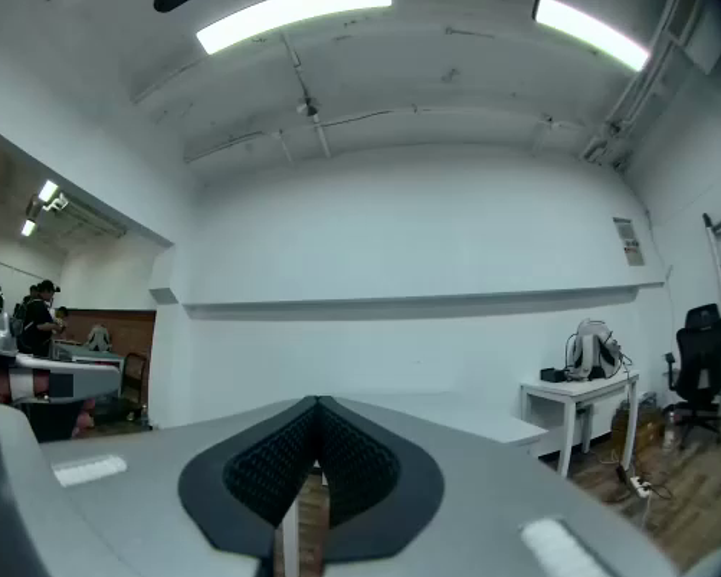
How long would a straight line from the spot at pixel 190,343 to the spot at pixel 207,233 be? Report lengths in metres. ~1.181 m
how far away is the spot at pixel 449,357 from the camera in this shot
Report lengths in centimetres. Somewhere near 153.0 cm.
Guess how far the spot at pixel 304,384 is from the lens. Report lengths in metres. Close to 1.569 m.
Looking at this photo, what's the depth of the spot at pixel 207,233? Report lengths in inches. It's 75.8 in away.
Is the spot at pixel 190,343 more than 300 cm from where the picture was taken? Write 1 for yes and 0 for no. 0
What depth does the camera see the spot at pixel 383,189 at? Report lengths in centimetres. About 182.2 cm.
